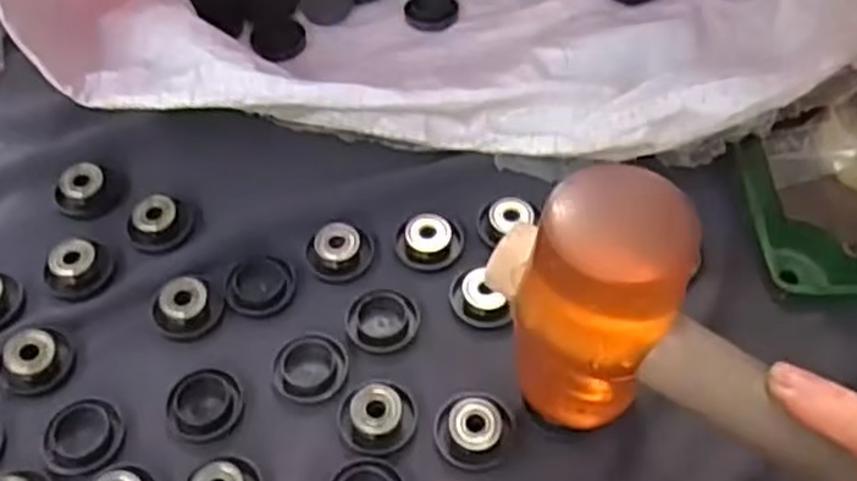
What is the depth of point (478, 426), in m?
0.355
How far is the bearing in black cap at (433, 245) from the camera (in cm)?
41.8
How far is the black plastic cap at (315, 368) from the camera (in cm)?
38.4
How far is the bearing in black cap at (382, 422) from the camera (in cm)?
36.6
